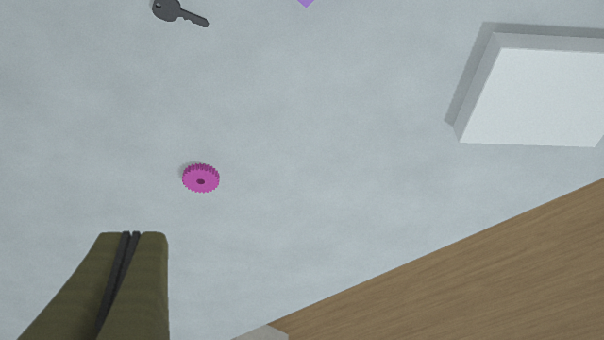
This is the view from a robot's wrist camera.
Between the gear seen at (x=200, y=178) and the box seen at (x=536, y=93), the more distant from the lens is the gear.
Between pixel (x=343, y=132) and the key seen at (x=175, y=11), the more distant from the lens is pixel (x=343, y=132).
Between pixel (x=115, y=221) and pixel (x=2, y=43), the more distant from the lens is pixel (x=115, y=221).
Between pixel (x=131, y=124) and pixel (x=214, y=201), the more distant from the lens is pixel (x=214, y=201).
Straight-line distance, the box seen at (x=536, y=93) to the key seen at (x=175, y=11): twenty-nine centimetres.
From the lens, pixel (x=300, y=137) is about forty-five centimetres away.
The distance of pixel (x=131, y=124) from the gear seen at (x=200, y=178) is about eight centimetres.
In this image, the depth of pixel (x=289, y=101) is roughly forty-two centimetres.
